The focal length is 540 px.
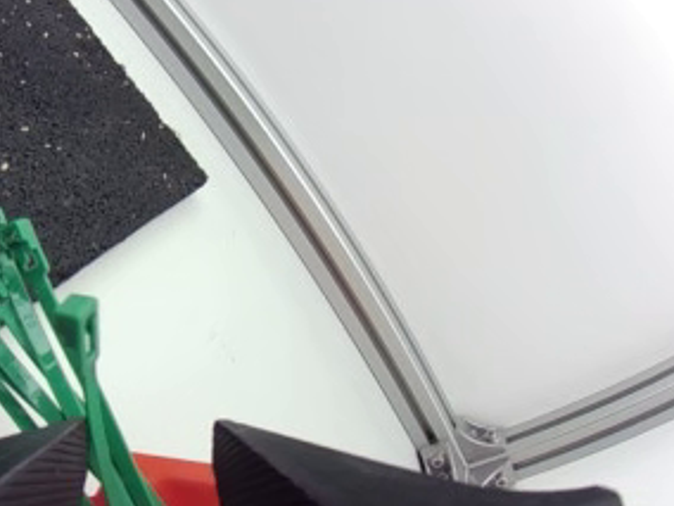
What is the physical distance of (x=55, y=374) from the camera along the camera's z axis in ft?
0.354

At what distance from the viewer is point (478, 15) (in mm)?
394

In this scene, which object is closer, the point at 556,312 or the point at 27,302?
the point at 27,302

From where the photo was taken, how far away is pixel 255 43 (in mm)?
434

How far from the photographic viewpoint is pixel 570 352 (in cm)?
47.8

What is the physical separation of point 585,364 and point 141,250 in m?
0.418

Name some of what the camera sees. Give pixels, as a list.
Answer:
- green ties [15,317]

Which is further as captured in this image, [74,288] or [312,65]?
[312,65]

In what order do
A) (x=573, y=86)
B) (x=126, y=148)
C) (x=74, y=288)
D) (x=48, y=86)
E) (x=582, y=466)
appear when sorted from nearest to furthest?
(x=74, y=288), (x=48, y=86), (x=126, y=148), (x=573, y=86), (x=582, y=466)

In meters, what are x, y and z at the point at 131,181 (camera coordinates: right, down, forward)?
(-0.109, -0.040, 0.276)

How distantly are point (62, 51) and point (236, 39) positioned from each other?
186 mm

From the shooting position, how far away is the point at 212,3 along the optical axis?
0.424m

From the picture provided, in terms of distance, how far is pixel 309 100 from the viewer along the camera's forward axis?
0.445 meters

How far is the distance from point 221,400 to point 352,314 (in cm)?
20.0

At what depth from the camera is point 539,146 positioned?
0.422 meters

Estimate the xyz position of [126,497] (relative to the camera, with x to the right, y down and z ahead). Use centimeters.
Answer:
(-5.0, 6.2, 11.9)

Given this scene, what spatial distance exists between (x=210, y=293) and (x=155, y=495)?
19.6 centimetres

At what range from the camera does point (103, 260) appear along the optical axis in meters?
0.248
